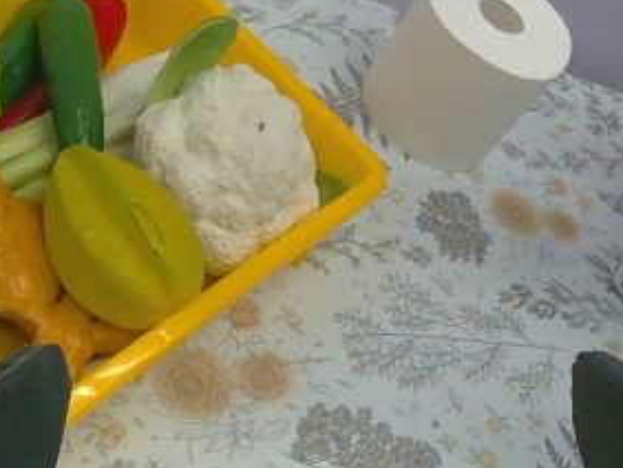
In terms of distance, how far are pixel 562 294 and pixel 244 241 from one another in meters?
0.26

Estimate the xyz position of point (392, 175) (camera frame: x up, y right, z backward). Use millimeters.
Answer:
(40, 56, -597)

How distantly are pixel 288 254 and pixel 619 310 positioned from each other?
288 millimetres

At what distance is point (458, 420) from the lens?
1.655 feet

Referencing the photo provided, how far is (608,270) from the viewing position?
2.072 ft

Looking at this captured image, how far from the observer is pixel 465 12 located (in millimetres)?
559

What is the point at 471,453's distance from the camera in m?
0.49

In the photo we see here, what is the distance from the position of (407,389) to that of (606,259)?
0.729 feet

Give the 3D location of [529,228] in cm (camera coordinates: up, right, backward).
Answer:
(0.4, 15.7, -62.2)

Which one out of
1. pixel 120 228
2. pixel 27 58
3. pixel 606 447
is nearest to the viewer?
pixel 606 447

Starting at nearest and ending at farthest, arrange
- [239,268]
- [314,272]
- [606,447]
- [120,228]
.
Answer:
[606,447]
[120,228]
[239,268]
[314,272]

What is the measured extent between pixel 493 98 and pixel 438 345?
164 mm

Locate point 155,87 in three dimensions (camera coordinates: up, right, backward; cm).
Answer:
(7.5, -8.0, -44.8)

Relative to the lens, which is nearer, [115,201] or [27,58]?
[115,201]

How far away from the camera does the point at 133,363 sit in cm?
37.6

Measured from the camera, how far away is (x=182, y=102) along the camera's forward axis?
1.469 feet

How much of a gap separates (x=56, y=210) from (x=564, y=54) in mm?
355

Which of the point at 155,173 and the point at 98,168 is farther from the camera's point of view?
the point at 155,173

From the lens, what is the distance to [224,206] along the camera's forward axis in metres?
0.44

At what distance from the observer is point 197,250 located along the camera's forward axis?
411 millimetres

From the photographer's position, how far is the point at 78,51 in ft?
1.52

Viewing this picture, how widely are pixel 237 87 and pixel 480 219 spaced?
0.23 metres
